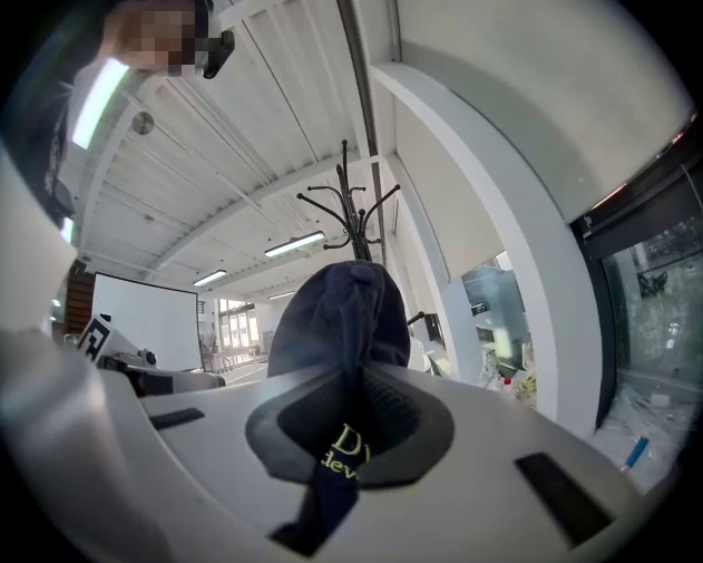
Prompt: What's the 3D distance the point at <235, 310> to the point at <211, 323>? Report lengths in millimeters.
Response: It comes to 867 mm.

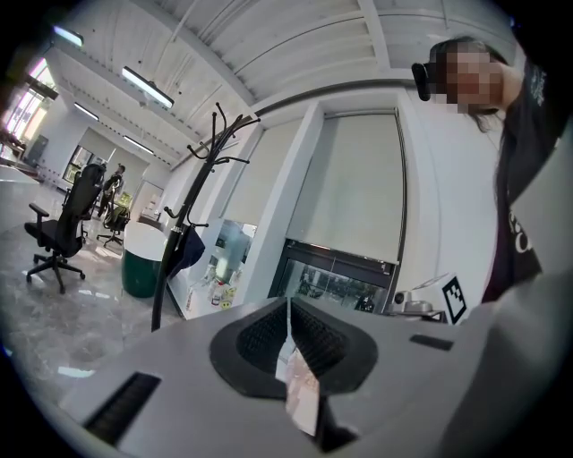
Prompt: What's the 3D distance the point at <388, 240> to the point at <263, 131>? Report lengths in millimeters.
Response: It comes to 2014 mm.

